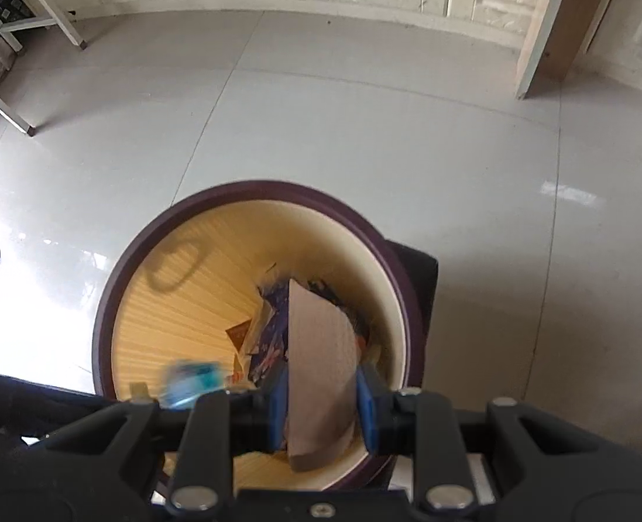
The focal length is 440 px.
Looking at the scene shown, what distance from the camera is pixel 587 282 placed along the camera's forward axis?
729 millimetres

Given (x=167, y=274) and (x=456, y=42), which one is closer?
(x=167, y=274)

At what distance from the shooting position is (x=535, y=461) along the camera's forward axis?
0.200ft

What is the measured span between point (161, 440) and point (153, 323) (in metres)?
0.29

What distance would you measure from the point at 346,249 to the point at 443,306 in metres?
0.48

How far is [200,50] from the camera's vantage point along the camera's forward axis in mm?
1022

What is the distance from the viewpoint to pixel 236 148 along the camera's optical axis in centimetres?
91.5

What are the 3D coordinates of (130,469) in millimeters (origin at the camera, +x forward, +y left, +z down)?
(65, 34, 36)

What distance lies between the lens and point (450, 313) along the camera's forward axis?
756 millimetres

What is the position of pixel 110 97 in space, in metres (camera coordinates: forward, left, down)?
(1.030, 0.574, -0.446)

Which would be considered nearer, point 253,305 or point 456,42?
point 253,305

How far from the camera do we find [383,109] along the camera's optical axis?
89.0 centimetres

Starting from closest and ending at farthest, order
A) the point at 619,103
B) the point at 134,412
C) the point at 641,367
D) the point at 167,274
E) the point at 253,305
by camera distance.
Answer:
the point at 134,412 → the point at 167,274 → the point at 253,305 → the point at 641,367 → the point at 619,103

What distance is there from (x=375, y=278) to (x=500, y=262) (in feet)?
1.74

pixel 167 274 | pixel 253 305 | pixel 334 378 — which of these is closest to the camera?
pixel 334 378

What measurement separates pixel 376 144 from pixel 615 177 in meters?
0.53

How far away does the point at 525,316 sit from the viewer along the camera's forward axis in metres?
0.73

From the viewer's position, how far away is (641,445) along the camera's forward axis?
24.47 inches

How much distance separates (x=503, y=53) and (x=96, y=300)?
3.595 feet

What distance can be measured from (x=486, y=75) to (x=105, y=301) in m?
0.91

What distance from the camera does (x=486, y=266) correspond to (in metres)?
0.77

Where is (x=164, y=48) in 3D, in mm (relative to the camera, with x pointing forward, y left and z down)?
(1048, 434, -586)
